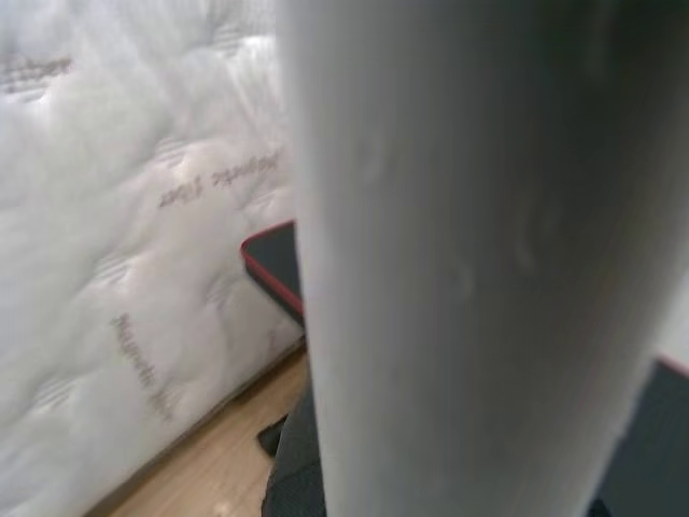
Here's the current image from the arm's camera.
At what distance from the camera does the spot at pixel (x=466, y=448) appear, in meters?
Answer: About 0.079 meters
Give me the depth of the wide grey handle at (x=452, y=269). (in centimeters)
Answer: About 6.3 centimeters
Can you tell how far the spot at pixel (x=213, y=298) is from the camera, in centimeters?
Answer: About 72.1 centimeters
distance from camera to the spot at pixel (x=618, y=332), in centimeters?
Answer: About 10.8 centimeters
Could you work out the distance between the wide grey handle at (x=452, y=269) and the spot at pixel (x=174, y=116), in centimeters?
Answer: About 62.7 centimeters
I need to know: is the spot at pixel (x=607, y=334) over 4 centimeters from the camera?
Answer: Yes
